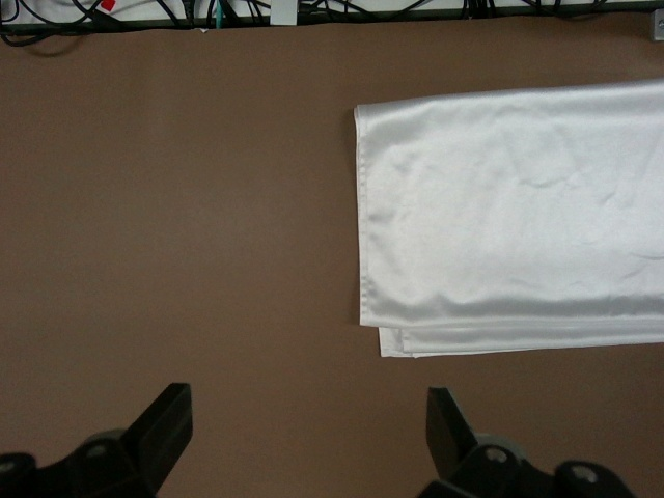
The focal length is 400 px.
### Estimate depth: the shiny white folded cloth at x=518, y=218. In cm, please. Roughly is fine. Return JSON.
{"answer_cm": 56}

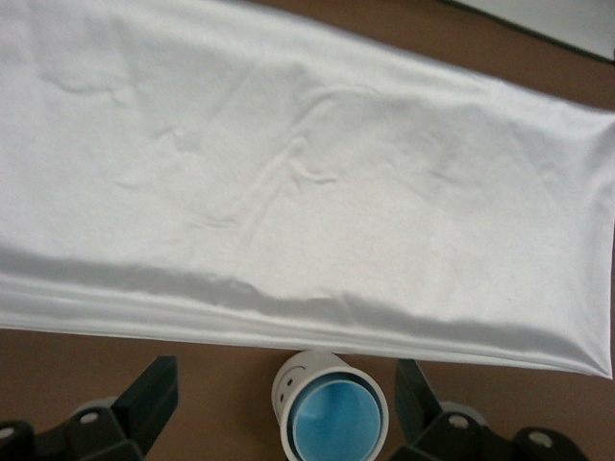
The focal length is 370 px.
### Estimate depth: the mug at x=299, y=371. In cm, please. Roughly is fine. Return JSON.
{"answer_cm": 34}

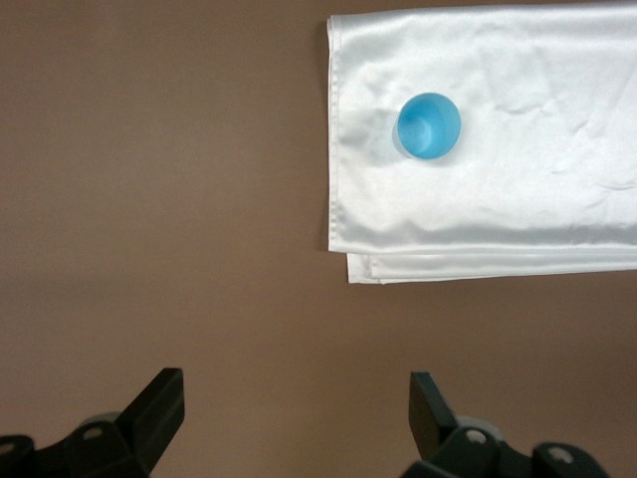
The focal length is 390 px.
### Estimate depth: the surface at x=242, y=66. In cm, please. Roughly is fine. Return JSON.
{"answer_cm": 51}

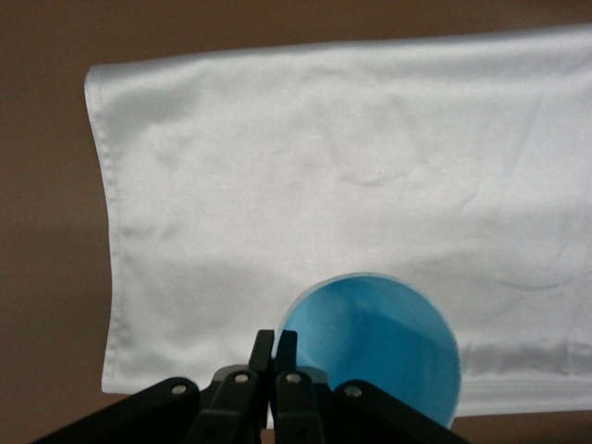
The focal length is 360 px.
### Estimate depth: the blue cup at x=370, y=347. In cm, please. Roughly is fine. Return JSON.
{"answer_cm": 21}

